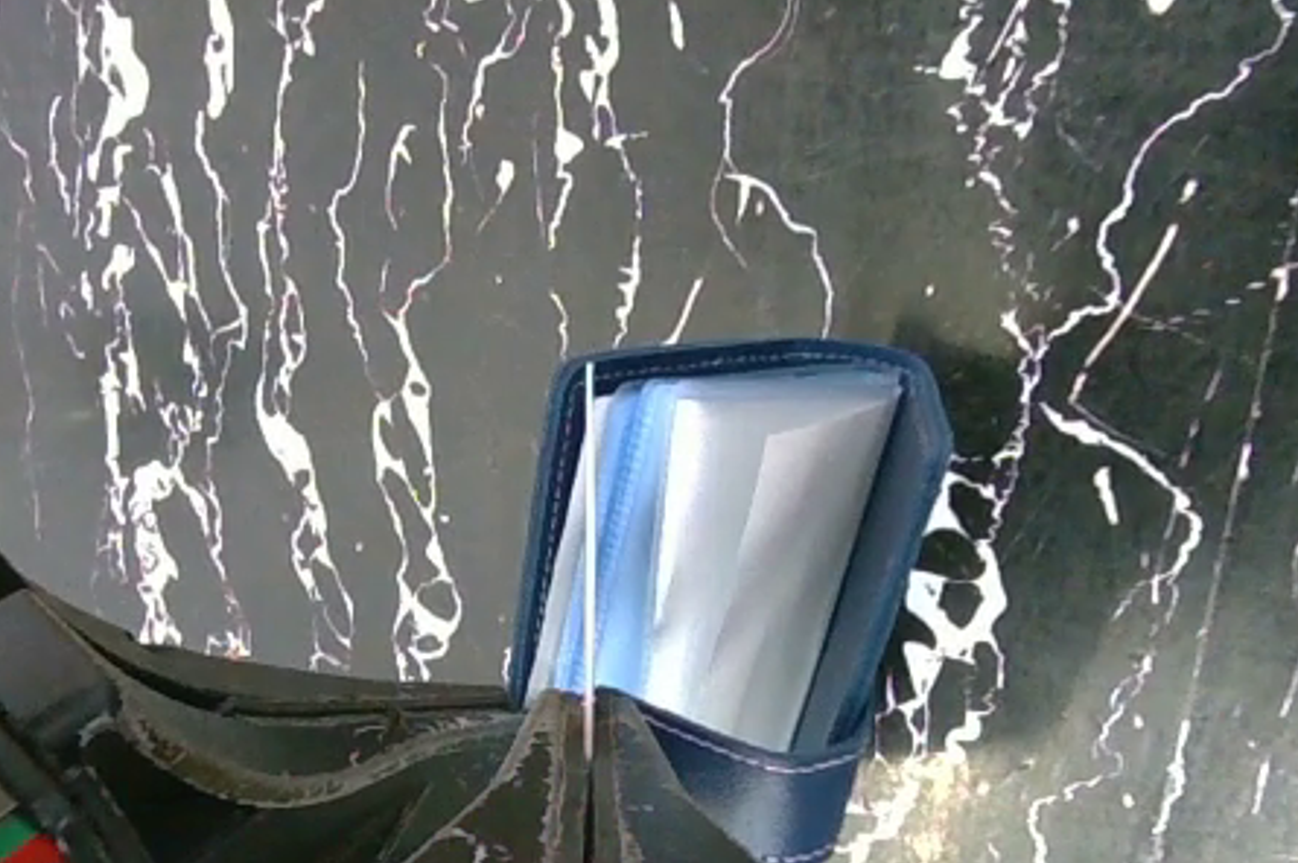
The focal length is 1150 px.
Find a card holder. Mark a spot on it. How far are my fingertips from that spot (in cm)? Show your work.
Where the fingertips would meet: pixel (593, 733), depth ≈ 14.9 cm
Card holder: pixel (765, 476), depth ≈ 19.6 cm
Ahead = object depth − fingertip depth = 19.6 − 14.9 = 4.7 cm
Right of the fingertips ≈ 2.9 cm
Down from the fingertips ≈ -3.8 cm
Distance = √(ahead² + right² + down²) = √(4.7² + 2.9² + (-3.8)²) = 6.7 cm
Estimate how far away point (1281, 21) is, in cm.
19.1
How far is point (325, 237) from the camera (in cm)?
33.7
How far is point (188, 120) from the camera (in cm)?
36.4
